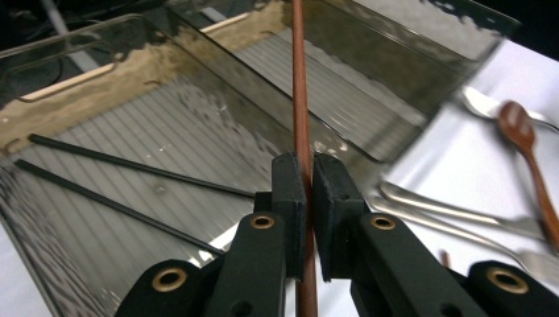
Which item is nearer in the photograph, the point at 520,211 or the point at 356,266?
the point at 356,266

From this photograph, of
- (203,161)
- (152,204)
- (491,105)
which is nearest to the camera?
(152,204)

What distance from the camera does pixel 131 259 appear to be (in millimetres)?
206

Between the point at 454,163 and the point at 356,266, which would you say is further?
the point at 454,163

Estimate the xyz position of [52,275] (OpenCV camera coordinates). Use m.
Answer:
(-0.120, 0.061, 0.150)

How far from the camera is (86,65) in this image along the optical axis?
25.7 centimetres

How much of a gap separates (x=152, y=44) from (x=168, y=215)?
0.549 feet

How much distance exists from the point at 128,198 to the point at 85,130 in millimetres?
91

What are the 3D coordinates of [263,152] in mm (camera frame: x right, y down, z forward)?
(-14, -5, 237)

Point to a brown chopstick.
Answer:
[299,99]

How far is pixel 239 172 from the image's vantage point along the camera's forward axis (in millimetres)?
258

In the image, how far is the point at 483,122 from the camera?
1.117 ft

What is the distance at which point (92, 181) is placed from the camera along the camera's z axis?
9.34 inches

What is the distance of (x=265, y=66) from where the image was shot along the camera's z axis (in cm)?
35.6

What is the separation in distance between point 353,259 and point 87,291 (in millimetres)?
188

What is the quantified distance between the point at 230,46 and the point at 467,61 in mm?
268

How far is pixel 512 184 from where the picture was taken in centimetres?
28.9

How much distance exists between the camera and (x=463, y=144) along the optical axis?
1.034 ft
